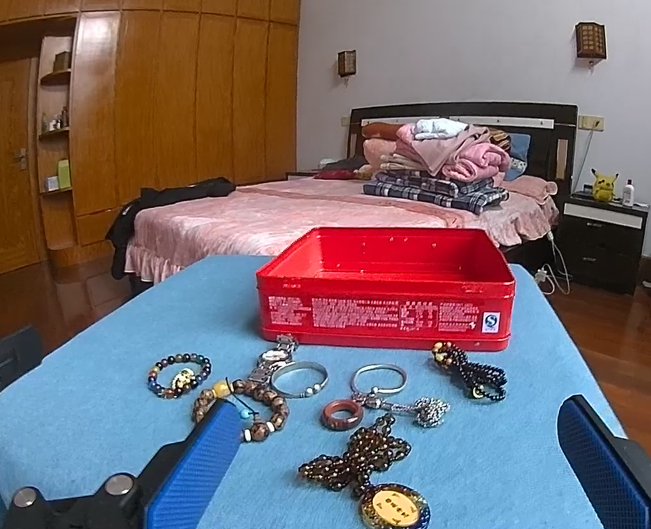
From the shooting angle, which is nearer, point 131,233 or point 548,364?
point 548,364

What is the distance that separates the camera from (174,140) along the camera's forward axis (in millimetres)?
3126

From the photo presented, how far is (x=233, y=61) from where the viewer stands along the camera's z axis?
3.30 metres

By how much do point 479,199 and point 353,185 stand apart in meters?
0.92

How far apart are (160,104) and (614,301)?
139.21 inches

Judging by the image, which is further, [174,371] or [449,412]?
[174,371]

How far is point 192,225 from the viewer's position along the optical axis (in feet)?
4.21

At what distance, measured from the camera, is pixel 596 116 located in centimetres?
184.2

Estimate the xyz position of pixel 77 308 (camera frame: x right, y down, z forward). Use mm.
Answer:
(-1519, 231, 2018)

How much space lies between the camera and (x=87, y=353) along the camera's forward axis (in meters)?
0.37

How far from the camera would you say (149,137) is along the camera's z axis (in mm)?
2972

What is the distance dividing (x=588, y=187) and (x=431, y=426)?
7.668ft

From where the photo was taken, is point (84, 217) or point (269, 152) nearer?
point (84, 217)

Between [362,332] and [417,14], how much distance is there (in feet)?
10.23

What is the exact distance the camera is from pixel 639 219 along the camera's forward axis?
148.8 centimetres

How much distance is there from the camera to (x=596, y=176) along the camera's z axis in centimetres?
167.3

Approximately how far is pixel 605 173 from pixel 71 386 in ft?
8.41

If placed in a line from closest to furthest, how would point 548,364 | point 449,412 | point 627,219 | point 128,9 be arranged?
point 449,412, point 548,364, point 627,219, point 128,9

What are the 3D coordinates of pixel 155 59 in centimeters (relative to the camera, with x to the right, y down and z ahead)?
(-151.4, -171.6, 279.5)

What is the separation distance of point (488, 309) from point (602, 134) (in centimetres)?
229.2

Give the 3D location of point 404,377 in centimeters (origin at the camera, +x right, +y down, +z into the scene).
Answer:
(6.2, 9.1, 30.3)

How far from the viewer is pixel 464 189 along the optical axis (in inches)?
57.76

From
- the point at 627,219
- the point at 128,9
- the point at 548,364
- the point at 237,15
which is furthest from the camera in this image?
the point at 237,15
